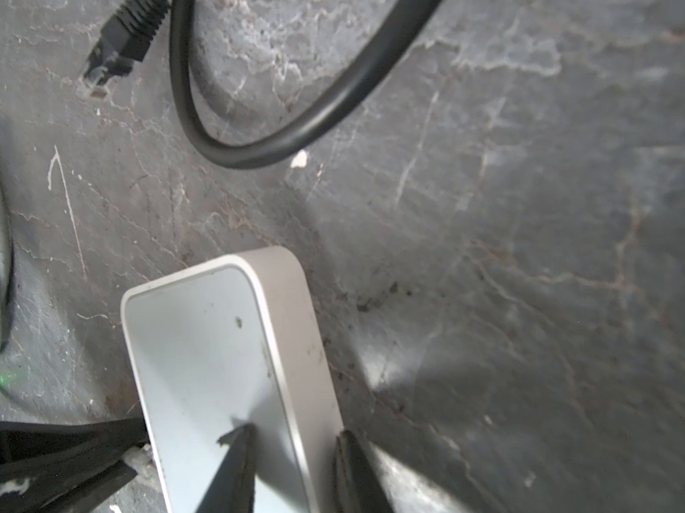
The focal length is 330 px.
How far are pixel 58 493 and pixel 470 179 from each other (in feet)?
0.582

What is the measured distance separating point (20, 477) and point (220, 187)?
122mm

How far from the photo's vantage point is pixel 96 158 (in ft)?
0.471

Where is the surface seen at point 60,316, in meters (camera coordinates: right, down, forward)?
(-0.169, 0.034, 0.178)

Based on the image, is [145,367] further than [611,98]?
Yes

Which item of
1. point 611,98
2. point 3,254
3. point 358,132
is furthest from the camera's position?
point 3,254

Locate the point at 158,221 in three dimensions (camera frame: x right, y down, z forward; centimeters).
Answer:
(-7.7, -1.4, 13.0)

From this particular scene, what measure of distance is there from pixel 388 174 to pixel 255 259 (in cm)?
4.1

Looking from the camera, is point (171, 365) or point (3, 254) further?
point (3, 254)

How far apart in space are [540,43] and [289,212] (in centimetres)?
7.0

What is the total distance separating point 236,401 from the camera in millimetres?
90

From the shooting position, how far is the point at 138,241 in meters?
0.137

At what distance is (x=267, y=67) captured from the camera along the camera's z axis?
100mm

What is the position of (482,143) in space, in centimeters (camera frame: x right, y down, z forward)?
(3.1, -2.4, 8.0)

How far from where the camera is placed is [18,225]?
0.623 feet

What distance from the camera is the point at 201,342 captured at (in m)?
0.094

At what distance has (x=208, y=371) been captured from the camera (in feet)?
0.308

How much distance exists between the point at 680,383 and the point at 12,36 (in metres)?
0.302

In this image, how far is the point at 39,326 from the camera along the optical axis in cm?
19.3

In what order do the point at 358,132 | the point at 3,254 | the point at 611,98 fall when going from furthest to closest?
the point at 3,254, the point at 358,132, the point at 611,98

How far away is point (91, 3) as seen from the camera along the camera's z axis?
13.1cm

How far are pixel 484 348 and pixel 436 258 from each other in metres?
0.023

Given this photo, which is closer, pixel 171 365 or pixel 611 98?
pixel 611 98
